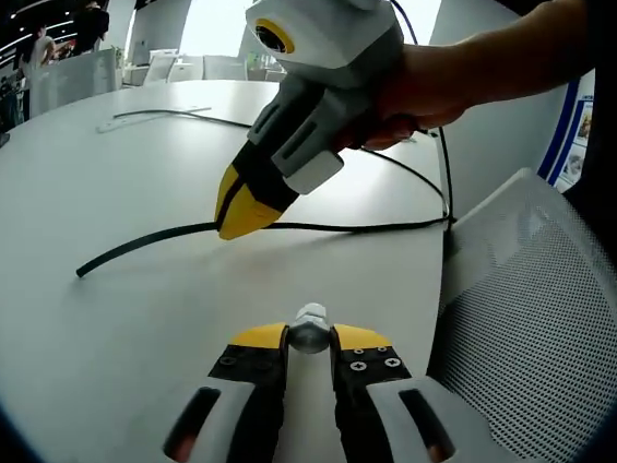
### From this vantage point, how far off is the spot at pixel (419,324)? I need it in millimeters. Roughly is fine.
About 171 millimetres.

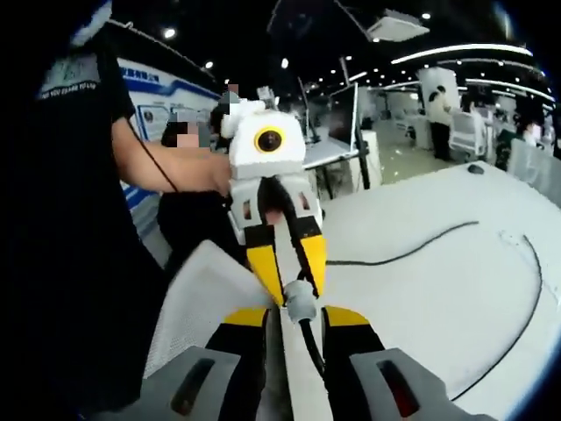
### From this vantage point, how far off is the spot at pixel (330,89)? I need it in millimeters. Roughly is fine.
About 3461 millimetres.

